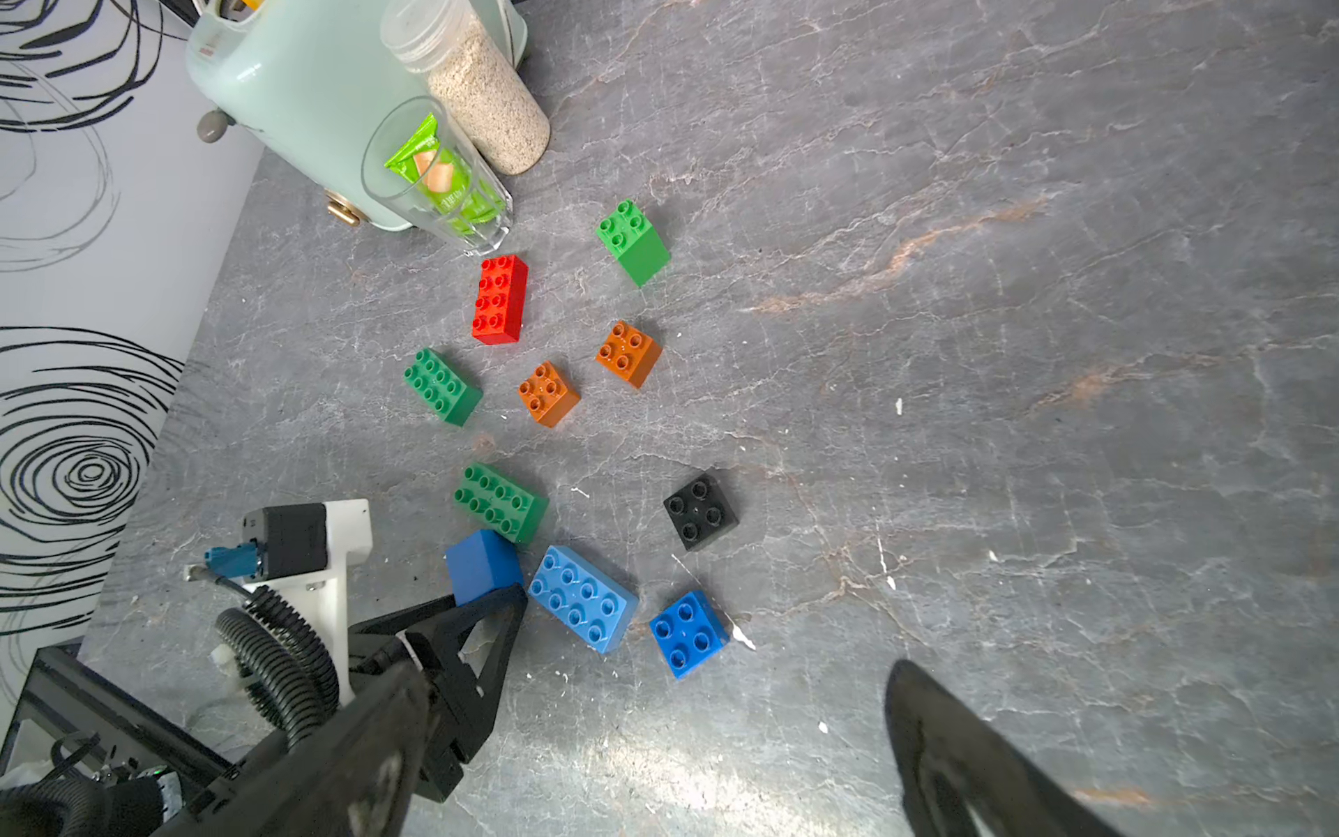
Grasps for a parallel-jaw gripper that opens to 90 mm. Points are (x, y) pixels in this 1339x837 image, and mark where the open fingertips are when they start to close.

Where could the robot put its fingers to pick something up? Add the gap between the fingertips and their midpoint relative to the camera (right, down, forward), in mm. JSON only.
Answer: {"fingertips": [[527, 422], [580, 369]], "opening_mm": 54, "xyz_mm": [-75, -14, 346]}

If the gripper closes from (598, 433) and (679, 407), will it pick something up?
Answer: No

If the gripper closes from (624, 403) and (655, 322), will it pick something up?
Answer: Yes

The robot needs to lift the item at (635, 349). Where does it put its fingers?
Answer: [[595, 375], [672, 345]]

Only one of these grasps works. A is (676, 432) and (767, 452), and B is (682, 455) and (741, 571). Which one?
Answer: B

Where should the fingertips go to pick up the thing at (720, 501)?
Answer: [[667, 538], [742, 489]]

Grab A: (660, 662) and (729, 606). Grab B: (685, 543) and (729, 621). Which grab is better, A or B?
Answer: A

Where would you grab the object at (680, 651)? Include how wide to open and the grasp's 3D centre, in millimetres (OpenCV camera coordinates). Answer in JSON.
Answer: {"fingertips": [[655, 658], [731, 603]], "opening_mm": 55, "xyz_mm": [21, 116, 271]}

